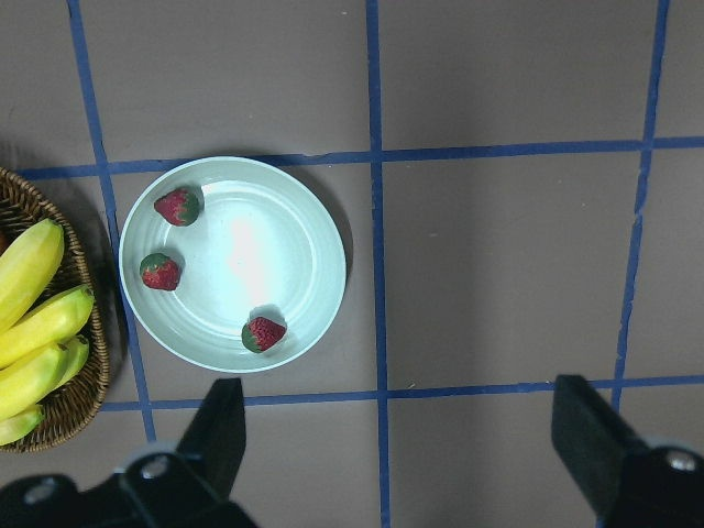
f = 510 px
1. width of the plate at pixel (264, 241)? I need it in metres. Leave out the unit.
0.198
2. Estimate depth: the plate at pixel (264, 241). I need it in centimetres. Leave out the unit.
46.3
